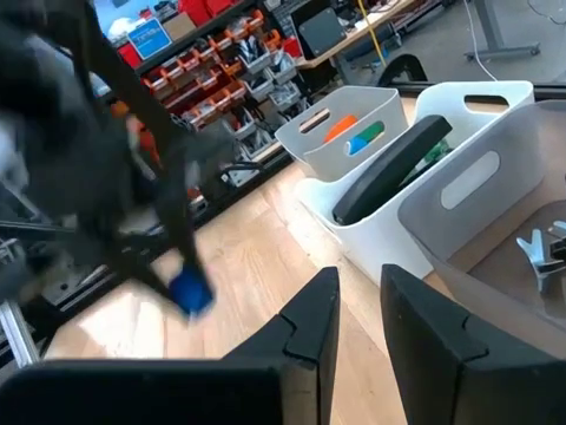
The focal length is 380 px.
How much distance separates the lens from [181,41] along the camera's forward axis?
2129 millimetres

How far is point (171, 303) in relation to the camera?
280mm

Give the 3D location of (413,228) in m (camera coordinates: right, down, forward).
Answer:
(0.095, 0.012, 0.268)

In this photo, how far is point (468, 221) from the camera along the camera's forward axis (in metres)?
0.285

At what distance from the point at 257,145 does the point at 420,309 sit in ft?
7.538

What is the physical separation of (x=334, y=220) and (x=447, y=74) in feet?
10.322

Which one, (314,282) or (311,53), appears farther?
(311,53)

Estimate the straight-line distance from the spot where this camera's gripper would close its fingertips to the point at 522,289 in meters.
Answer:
0.194

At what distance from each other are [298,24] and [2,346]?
200.6 cm

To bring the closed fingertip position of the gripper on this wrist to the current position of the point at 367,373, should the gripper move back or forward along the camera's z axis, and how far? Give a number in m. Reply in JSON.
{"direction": "forward", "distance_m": 0.154}

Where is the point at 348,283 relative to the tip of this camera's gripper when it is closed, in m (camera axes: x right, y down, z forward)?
(0.040, 0.047, 0.241)

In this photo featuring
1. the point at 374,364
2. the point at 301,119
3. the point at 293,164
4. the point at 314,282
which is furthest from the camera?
the point at 293,164

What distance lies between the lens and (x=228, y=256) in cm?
54.2

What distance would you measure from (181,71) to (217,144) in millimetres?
2135

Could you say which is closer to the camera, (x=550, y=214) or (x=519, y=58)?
(x=550, y=214)

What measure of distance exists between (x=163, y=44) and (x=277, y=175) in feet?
5.884

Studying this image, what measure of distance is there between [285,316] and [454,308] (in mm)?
33

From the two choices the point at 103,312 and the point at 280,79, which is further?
the point at 280,79

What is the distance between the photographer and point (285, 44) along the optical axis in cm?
223.9

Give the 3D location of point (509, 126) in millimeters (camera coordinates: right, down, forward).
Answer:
(169, -64, 267)

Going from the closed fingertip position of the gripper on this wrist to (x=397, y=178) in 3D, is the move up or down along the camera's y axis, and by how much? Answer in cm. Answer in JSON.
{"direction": "up", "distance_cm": 5.2}

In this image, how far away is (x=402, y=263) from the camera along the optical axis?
0.284 m

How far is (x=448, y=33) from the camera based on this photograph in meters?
3.911

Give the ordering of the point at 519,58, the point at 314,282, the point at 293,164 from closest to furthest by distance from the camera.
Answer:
the point at 314,282 → the point at 293,164 → the point at 519,58

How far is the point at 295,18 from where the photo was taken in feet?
6.965

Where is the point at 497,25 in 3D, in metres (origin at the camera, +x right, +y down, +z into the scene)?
(1.657, -1.449, 2.785)

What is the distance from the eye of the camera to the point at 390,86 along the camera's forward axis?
684 millimetres
